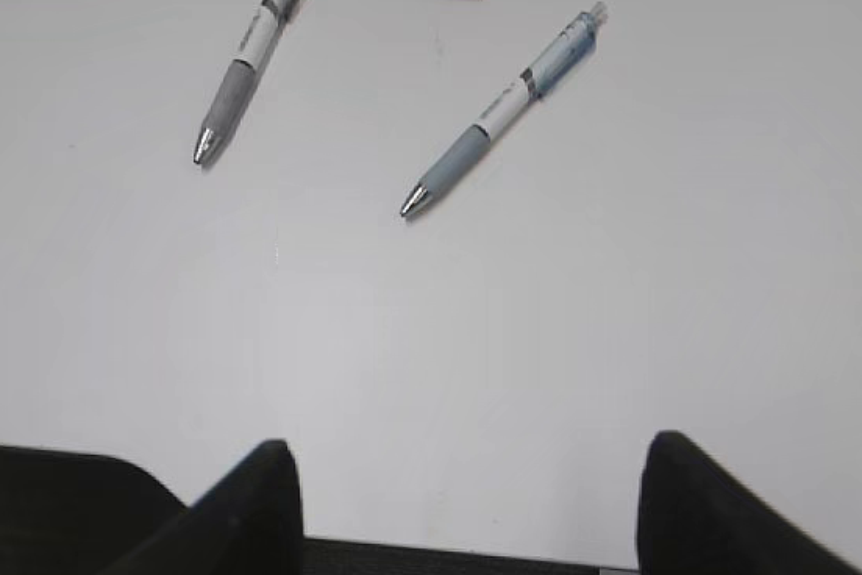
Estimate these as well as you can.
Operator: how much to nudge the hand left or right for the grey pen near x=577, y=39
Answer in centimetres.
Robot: 5.5 cm right
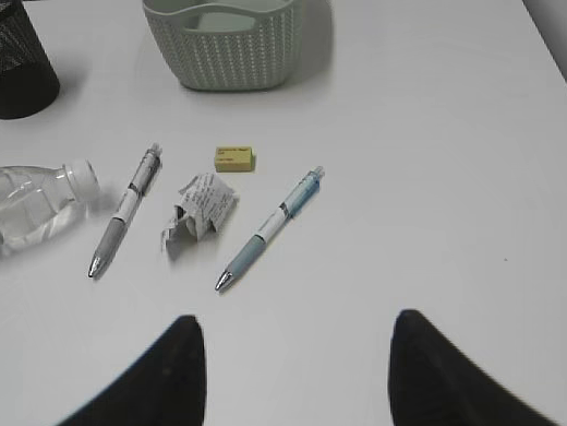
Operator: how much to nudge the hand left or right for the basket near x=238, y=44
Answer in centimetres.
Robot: 4.6 cm left
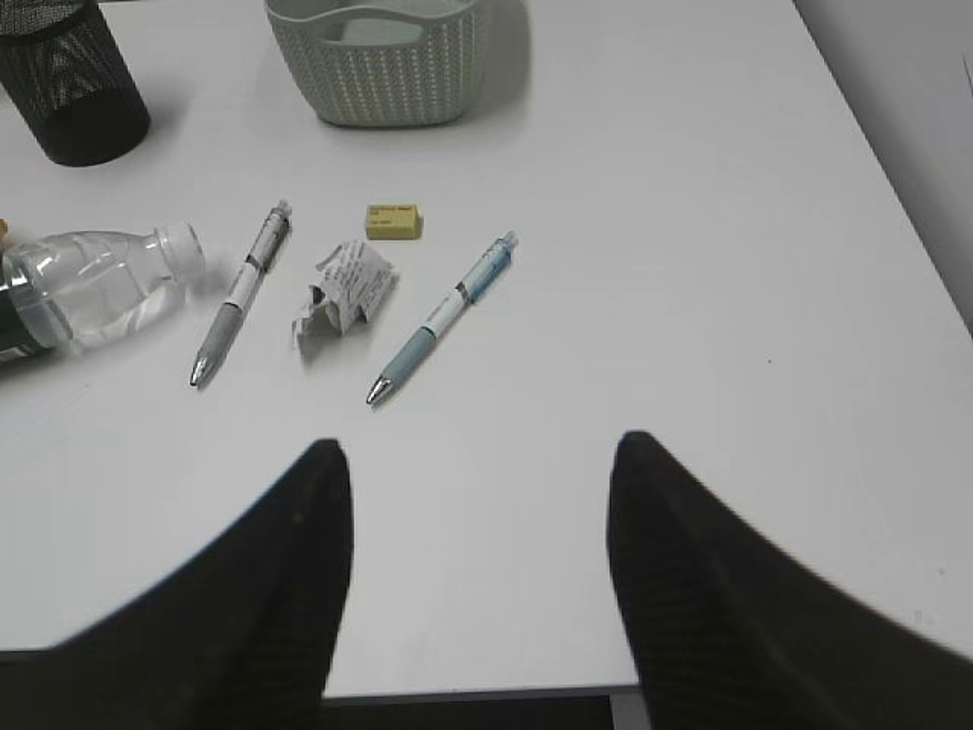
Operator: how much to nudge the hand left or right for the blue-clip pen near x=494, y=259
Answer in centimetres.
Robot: 1.4 cm right
